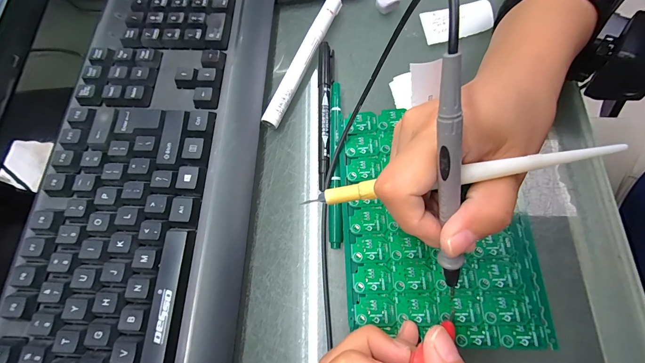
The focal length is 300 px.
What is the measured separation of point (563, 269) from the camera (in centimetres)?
19.8

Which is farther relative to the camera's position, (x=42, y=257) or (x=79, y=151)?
(x=79, y=151)

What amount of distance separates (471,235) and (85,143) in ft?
0.912

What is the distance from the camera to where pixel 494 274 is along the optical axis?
0.187m

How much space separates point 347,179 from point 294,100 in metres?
0.095

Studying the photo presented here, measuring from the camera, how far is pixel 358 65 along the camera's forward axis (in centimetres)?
27.3

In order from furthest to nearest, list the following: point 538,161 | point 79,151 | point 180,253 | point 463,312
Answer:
point 79,151 > point 180,253 > point 463,312 > point 538,161

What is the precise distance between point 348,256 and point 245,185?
0.099m

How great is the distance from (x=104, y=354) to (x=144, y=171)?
0.401ft

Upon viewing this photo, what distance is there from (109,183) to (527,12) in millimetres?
317

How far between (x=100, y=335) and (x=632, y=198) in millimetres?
566

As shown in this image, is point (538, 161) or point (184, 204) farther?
point (184, 204)

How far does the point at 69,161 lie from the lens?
0.227m

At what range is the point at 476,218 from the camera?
5.40 inches

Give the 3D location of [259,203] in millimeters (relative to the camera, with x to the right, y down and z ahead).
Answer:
(-52, 18, 242)

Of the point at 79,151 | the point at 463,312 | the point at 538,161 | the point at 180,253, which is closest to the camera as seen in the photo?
the point at 538,161

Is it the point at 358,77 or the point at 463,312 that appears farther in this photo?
the point at 358,77

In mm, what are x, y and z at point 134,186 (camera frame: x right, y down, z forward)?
(-139, 4, 220)

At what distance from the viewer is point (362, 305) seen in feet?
0.632

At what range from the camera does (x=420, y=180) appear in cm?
13.4

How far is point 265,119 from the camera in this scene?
24.9cm

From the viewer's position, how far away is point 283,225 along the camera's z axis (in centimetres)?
23.2

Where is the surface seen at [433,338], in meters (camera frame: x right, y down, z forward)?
(0.051, 0.072, 0.136)
